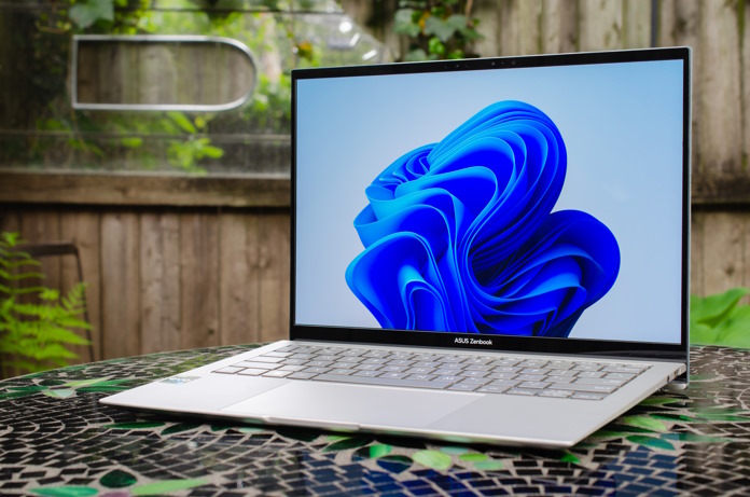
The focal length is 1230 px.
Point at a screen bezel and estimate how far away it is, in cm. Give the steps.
Location: (503, 339)
Edges: (293, 245), (688, 196)
Size in pixels = sqrt((688 - 293)^2 + (245 - 196)^2) = 398 px
Real size ≈ 29.3 cm
Depth = focal length * real size / size in pixels = 1230 * 29.3 / 398 = 90.6 cm
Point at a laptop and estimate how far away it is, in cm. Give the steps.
Location: (472, 254)
Edges: (101, 401), (688, 138)
Size in pixels = sqrt((688 - 101)^2 + (401 - 138)^2) = 643 px
Real size ≈ 46.4 cm
Depth = focal length * real size / size in pixels = 1230 * 46.4 / 643 = 88.8 cm
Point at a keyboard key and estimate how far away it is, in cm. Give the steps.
Location: (382, 381)
Edges: (315, 377), (447, 385)
Size in pixels = sqrt((447 - 315)^2 + (385 - 377)^2) = 132 px
Real size ≈ 8.7 cm
Depth = focal length * real size / size in pixels = 1230 * 8.7 / 132 = 81.1 cm
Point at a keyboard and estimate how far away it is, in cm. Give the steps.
Location: (441, 370)
Edges: (218, 370), (641, 373)
Size in pixels = sqrt((641 - 218)^2 + (373 - 370)^2) = 423 px
Real size ≈ 28.6 cm
Depth = focal length * real size / size in pixels = 1230 * 28.6 / 423 = 83.2 cm
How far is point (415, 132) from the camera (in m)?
0.941
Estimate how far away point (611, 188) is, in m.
0.878
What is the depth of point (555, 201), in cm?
88.4
